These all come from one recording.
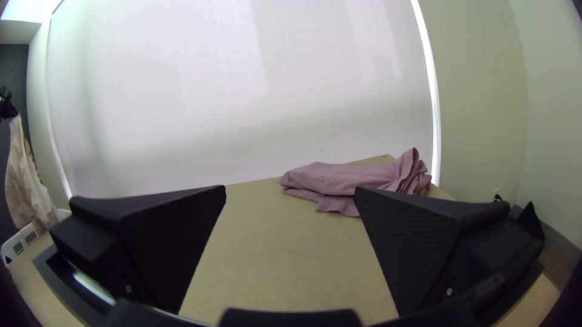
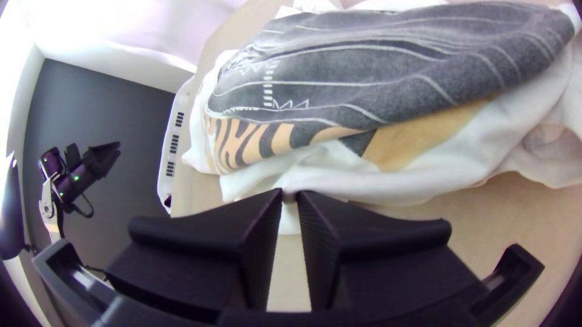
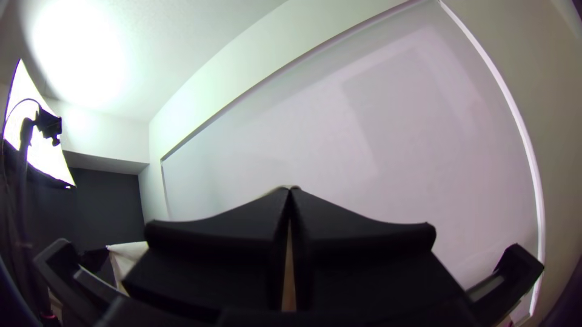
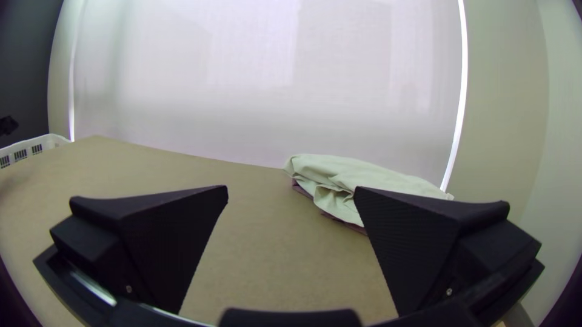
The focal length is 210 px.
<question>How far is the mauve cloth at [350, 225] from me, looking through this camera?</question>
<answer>31.9 cm</answer>
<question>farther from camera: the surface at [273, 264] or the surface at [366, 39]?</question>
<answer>the surface at [366, 39]</answer>
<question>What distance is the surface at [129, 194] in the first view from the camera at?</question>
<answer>66.7 cm</answer>
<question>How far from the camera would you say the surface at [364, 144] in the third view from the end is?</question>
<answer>10.6 cm</answer>
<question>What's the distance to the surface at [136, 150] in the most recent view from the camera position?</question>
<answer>55.1 cm</answer>
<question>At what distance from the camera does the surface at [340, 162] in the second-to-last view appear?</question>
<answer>71.0 cm</answer>
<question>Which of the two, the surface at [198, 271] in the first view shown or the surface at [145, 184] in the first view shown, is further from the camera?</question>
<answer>the surface at [145, 184] in the first view shown</answer>
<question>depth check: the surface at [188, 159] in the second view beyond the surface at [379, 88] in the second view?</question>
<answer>yes</answer>
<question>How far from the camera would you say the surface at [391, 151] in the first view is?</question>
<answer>66.2 cm</answer>
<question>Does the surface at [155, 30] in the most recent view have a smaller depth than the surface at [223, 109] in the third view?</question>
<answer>yes</answer>
